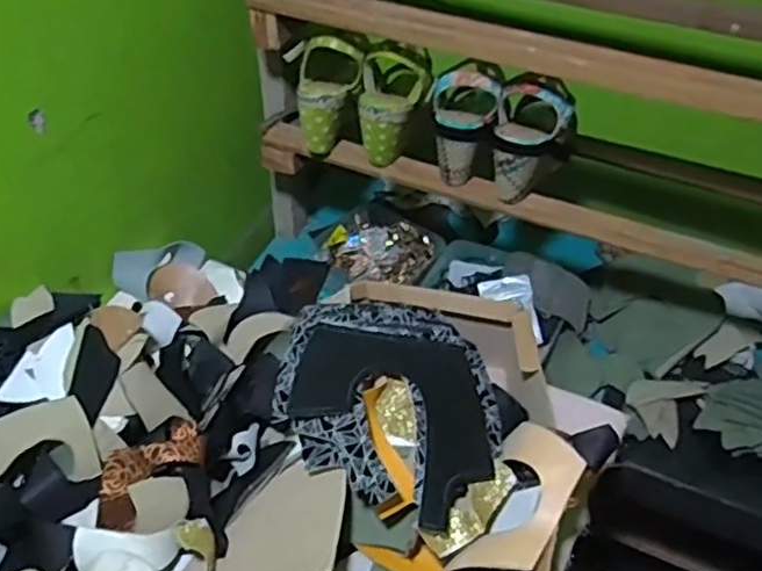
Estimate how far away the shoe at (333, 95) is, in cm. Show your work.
Edge pixels: (337, 37), (310, 153)
Actual size across the view ≈ 15.0 cm
Apparent size = sqrt((337 - 310)^2 + (153 - 37)^2) = 119 px
Focal length ≈ 730 px
Depth = focal length * actual size / apparent size = 730 * 15.0 / 119 = 92.0 cm
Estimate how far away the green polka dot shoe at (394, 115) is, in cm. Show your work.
Edge pixels: (410, 59), (369, 162)
Actual size across the view ≈ 13.6 cm
Apparent size = sqrt((410 - 369)^2 + (162 - 59)^2) = 111 px
Depth = focal length * actual size / apparent size = 730 * 13.6 / 111 = 89.4 cm
